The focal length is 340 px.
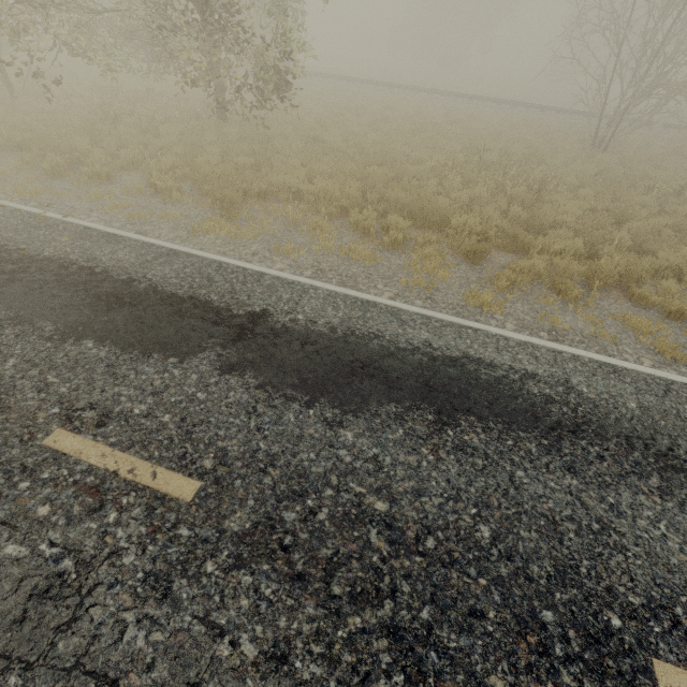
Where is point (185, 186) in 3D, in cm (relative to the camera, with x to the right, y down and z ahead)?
(-399, -397, 866)

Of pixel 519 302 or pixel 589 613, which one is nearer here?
pixel 589 613

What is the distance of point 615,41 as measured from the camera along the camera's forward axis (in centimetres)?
1444

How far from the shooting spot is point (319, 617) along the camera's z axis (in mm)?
2332

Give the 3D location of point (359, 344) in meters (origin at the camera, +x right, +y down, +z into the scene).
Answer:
(0.20, 0.01, 4.52)

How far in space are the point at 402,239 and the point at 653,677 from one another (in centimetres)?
649

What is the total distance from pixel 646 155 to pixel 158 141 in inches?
842

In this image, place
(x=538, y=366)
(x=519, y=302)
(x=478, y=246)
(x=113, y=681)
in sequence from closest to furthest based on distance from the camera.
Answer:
(x=113, y=681), (x=538, y=366), (x=519, y=302), (x=478, y=246)

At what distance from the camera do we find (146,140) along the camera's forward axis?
36.3ft

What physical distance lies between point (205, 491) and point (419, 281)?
477 cm

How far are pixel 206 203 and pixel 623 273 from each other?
885cm

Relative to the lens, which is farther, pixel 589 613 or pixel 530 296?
pixel 530 296

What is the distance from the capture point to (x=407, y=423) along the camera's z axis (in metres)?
3.60

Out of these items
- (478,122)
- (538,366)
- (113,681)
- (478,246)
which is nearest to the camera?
(113,681)

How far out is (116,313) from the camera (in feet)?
14.6

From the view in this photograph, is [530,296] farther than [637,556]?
Yes

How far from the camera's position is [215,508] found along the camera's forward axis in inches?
109

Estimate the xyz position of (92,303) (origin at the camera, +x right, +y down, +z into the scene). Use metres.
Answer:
(-3.33, -0.53, 4.56)

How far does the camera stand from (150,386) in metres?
3.62

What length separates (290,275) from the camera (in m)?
5.74

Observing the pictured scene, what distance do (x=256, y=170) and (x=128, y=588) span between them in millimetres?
10355

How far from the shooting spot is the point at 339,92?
72.2ft

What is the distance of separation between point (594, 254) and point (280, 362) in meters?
8.28
